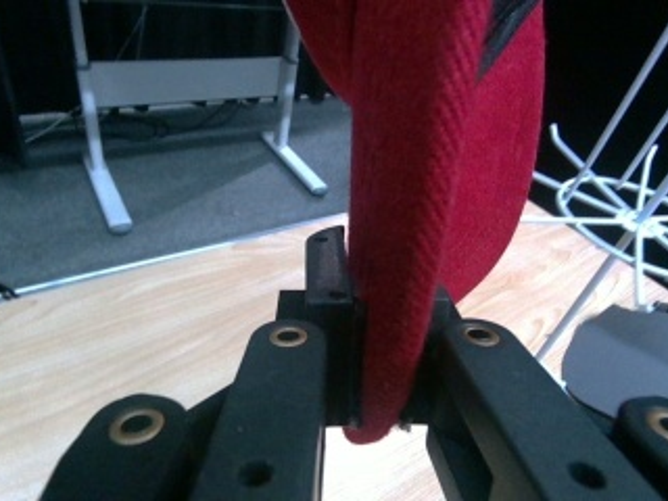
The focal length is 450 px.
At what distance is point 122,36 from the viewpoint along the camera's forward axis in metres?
1.603

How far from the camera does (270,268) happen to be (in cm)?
49.7

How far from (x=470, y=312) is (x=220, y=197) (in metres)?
1.293

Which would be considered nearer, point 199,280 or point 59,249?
point 199,280

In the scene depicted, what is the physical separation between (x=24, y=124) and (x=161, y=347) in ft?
5.913

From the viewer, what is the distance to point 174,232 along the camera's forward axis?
1.441 m

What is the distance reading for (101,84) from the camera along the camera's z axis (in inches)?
56.50

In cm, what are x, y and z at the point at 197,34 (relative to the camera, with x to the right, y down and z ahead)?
(-54.9, -86.7, 178.9)

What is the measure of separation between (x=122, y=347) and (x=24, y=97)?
1819mm

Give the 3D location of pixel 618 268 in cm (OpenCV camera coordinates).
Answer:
(38.9, 2.4, 63.2)

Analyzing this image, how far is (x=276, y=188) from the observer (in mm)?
1756

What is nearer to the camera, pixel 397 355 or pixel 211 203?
pixel 397 355

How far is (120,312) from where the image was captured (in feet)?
1.347

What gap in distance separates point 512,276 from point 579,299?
0.815 feet

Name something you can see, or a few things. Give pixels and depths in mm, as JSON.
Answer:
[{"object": "red cloth", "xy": [426, 209], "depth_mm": 68}]

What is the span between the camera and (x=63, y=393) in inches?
13.37

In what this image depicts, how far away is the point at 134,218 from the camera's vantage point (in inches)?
57.34
